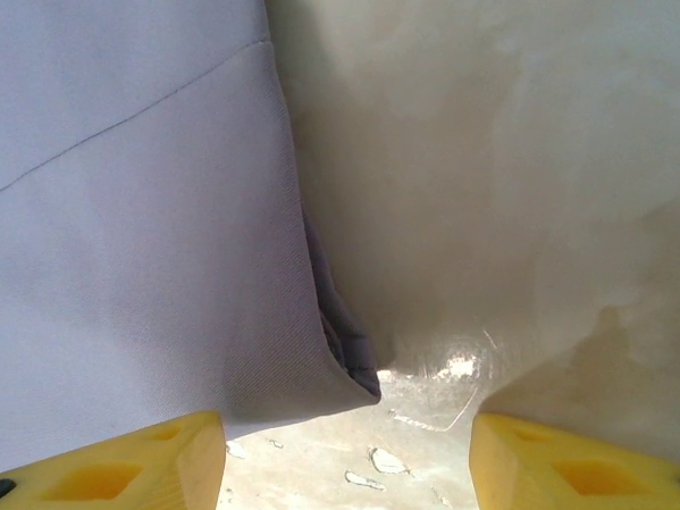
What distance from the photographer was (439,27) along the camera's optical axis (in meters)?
0.072

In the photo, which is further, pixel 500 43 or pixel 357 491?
pixel 357 491

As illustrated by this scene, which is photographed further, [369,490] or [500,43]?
[369,490]

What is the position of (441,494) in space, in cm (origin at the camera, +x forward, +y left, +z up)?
(9.7, -2.3, -5.3)

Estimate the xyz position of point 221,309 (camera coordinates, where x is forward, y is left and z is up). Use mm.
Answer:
(106, 28, -13)

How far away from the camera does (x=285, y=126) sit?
0.086 meters

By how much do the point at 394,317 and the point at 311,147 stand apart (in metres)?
0.038

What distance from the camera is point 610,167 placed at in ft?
0.221

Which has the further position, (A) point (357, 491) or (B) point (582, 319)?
(A) point (357, 491)

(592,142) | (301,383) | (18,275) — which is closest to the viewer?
(592,142)

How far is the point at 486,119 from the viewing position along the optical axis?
7.3 cm

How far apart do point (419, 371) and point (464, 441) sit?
0.017 m

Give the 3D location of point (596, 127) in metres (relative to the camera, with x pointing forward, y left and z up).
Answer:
(0.067, -0.039, 0.019)

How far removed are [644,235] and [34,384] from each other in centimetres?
18.4

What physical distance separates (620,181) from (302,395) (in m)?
0.070

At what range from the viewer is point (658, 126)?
6.3cm

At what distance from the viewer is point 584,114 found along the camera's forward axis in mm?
67

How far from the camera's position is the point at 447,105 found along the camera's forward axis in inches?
2.96

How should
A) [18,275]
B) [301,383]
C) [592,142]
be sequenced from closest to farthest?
[592,142] < [301,383] < [18,275]

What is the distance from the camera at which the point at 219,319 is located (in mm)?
107

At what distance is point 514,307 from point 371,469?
0.054 metres

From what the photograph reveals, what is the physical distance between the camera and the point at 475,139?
75 millimetres

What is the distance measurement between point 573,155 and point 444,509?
0.260ft
